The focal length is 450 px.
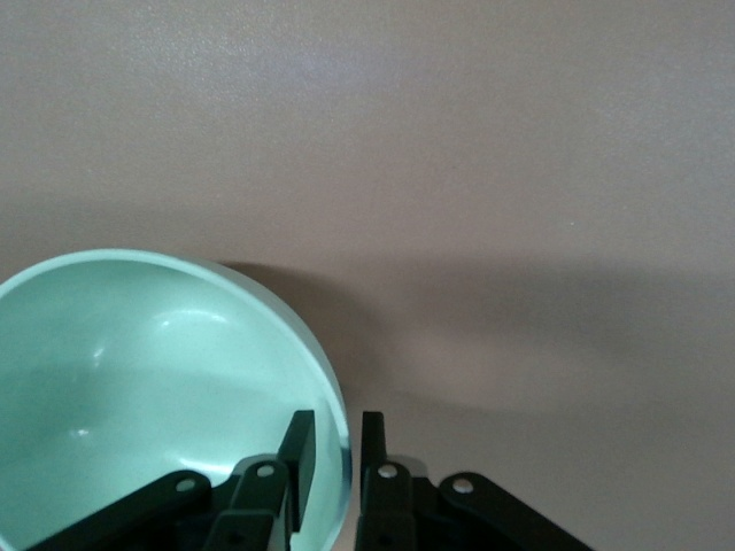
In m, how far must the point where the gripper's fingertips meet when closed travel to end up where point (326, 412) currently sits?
0.012

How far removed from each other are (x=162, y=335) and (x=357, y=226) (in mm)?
90

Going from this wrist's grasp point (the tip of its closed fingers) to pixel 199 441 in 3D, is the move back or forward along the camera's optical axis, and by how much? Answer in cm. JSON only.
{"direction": "forward", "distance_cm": 2.0}

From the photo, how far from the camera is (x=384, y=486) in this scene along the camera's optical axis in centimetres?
11.1

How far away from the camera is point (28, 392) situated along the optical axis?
15.7 centimetres

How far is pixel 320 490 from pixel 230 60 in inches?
6.40

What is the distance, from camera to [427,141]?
16.9 centimetres

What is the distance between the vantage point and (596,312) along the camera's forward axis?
17.8cm

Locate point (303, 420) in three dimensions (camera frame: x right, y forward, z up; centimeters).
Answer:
(-2.3, 15.0, -4.9)

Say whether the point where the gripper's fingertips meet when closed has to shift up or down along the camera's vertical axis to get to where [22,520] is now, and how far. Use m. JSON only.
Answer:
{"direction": "down", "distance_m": 0.024}

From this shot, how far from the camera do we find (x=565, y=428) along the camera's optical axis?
19.0 centimetres

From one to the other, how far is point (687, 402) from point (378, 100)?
176 millimetres

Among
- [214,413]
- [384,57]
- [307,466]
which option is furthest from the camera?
[214,413]

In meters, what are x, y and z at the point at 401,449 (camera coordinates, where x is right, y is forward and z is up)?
(0.014, 0.197, -0.077)

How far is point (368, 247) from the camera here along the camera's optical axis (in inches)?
7.05

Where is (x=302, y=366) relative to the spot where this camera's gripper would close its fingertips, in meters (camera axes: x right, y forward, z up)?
(-0.016, 0.012, 0.024)

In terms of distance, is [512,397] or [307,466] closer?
[307,466]

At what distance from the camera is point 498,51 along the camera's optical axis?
160 mm

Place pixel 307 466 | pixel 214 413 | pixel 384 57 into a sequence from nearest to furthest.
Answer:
1. pixel 307 466
2. pixel 384 57
3. pixel 214 413

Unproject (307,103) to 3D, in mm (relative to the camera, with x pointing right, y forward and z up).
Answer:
(-24, 169, 66)

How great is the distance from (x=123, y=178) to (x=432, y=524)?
0.170 metres

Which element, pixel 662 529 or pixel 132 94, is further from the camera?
pixel 662 529

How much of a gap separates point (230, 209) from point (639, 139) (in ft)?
0.522

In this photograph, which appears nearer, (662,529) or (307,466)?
(307,466)

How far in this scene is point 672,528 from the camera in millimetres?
196

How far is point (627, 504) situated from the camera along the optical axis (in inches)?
7.68

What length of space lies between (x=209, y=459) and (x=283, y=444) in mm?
69
